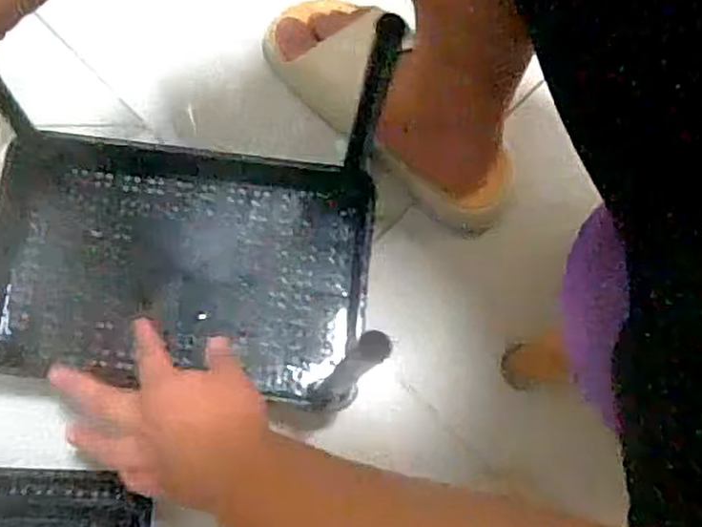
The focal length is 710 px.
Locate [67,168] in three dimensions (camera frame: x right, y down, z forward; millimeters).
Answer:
(-258, -87, 629)

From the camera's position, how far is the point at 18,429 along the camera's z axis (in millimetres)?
607

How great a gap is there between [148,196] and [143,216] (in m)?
0.02

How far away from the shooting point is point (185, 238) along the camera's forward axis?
25.43 inches

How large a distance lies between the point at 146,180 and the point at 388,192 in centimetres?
23.3

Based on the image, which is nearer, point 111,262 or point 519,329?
point 111,262

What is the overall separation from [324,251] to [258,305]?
0.08 metres

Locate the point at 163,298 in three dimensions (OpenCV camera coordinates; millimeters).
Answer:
(-170, 32, 631)

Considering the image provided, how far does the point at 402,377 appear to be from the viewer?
685 mm

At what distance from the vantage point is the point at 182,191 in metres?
0.65

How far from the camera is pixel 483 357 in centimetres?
69.3

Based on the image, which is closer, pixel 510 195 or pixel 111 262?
pixel 111 262

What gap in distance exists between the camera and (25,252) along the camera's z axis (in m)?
0.61

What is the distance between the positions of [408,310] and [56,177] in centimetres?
35.5

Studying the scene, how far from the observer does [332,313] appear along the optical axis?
63.8 cm

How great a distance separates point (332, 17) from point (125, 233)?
0.997 feet

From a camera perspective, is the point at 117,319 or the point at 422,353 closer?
the point at 117,319

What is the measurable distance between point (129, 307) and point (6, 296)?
0.348 feet

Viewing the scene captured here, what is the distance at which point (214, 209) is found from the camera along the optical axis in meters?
0.65

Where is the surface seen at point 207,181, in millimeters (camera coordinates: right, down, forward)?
(-134, -76, 652)

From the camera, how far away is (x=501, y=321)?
698mm
